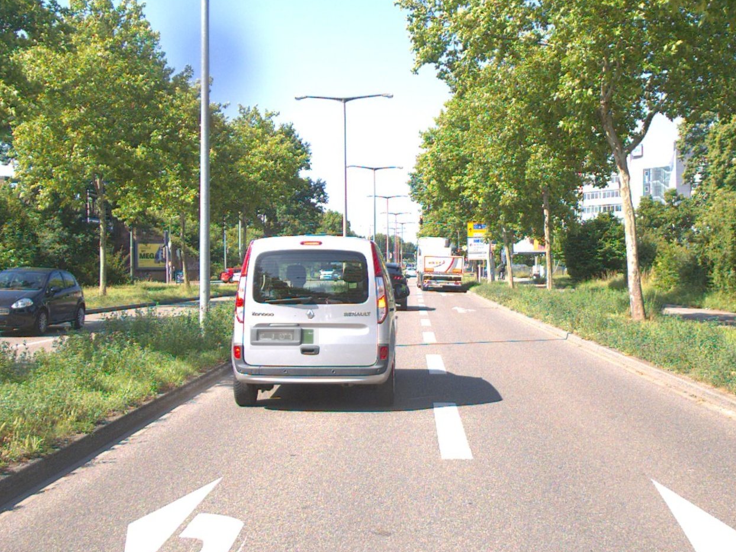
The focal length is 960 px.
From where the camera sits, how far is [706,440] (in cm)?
831

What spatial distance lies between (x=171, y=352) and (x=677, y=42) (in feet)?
38.2

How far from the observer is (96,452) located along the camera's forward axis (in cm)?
786

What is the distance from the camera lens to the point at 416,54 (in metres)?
24.4

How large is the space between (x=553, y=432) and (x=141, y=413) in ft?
12.8

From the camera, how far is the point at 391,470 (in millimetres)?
7132

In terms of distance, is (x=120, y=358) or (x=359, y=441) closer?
(x=359, y=441)

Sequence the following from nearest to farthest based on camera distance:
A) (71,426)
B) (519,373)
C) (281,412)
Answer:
(71,426) < (281,412) < (519,373)

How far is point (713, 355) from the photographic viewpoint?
39.7 feet

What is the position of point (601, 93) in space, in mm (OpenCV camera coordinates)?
(5773, -4277, 23387)

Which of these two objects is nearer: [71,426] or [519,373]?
[71,426]

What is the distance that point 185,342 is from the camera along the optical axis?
13.0 m

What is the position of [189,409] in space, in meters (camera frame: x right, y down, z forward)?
(-1.91, 1.36, 10.30)

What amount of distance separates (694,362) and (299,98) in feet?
132

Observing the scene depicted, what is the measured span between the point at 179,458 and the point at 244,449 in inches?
21.8

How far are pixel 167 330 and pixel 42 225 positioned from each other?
2281 inches

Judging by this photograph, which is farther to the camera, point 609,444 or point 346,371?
point 346,371

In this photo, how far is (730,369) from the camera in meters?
11.6

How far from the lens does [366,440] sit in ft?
27.4

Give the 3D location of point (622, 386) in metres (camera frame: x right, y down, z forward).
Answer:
(3.29, 1.36, 12.30)

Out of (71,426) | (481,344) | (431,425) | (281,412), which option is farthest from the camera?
(481,344)

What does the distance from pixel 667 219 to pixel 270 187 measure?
32.5 m

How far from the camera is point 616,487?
260 inches
